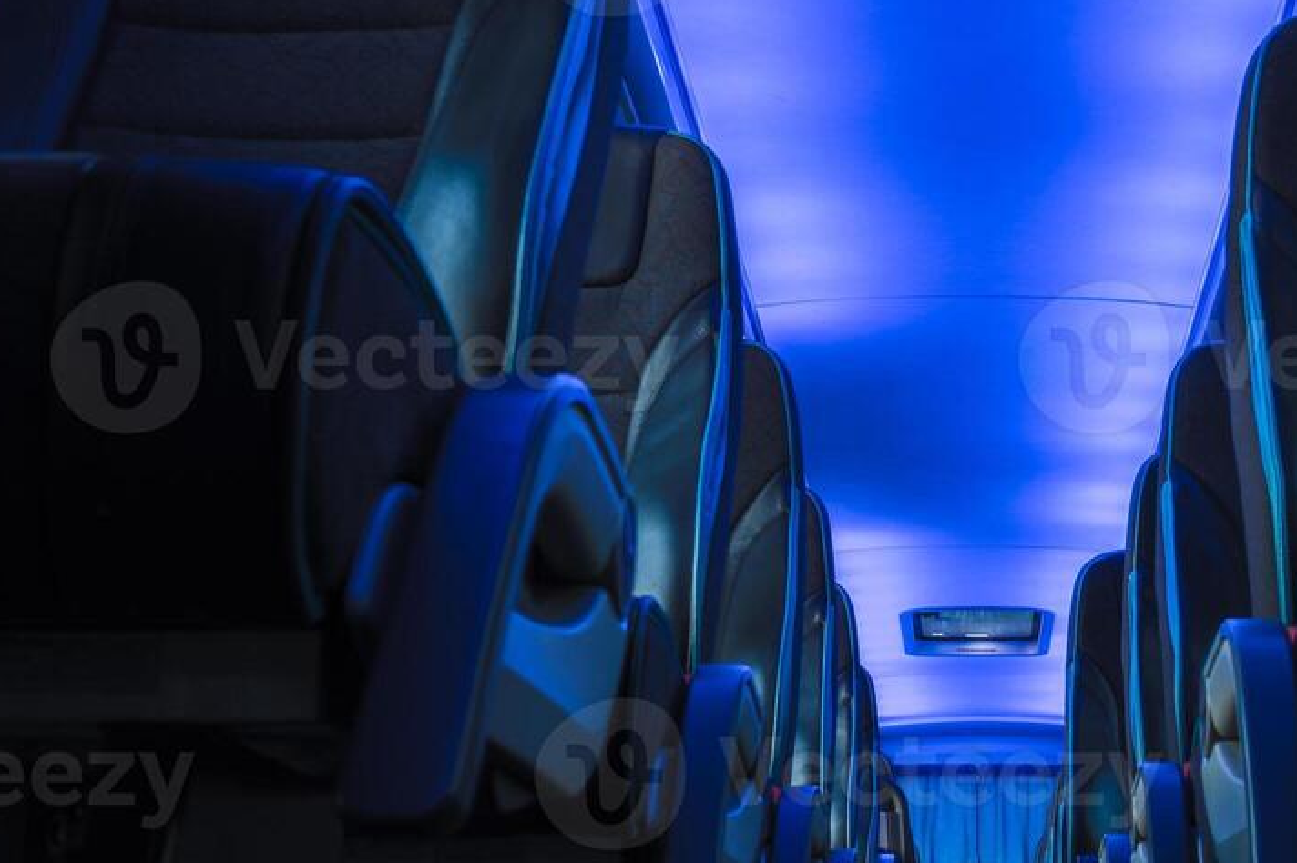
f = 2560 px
Operator: The seat armrest at pixel (500, 616) is how far from the camera in centimetres?
Robot: 135 centimeters.
